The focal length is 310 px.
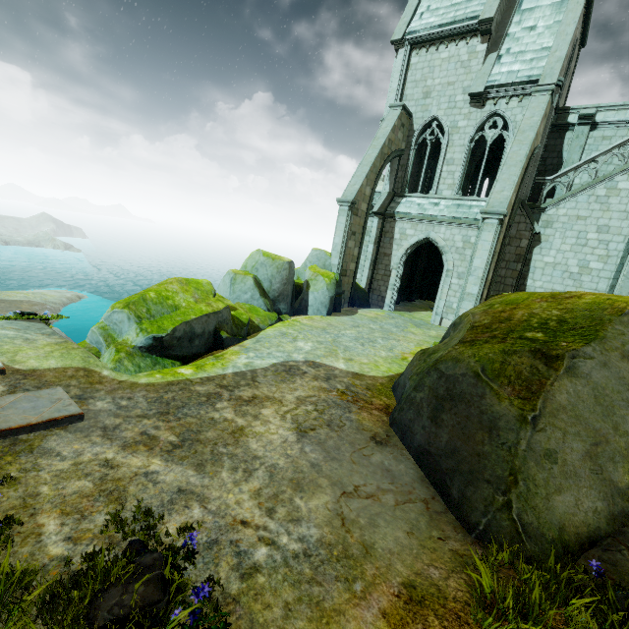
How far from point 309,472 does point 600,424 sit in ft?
14.5

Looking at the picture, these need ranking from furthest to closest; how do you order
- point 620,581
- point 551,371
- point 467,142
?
point 467,142
point 551,371
point 620,581

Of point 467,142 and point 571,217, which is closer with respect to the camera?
point 571,217

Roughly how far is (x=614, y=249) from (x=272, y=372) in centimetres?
1705

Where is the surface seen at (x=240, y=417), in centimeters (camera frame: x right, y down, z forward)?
(-139, 192, 588)

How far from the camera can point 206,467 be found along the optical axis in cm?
452

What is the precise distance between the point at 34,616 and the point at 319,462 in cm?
343

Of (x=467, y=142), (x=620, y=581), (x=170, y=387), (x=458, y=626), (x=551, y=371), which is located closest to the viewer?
(x=458, y=626)

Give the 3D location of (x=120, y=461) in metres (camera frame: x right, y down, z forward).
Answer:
(-2.65, 2.01, 4.30)

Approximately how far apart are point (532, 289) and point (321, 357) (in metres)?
13.5

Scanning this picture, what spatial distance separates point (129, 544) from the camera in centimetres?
314

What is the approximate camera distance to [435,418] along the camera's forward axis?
556 cm

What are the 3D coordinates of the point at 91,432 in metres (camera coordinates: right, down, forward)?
(-3.33, 1.77, 4.70)

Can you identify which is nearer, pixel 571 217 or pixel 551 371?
pixel 551 371

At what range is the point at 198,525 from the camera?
3.58 m

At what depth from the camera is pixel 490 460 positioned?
4516 mm

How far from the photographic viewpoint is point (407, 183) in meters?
19.3

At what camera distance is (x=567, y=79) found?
65.1 ft

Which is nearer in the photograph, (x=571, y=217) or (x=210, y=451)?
(x=210, y=451)

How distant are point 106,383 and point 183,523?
3.70 metres

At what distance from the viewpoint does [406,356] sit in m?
11.3

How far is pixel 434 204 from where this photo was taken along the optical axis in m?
18.0

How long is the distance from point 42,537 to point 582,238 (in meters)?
20.7
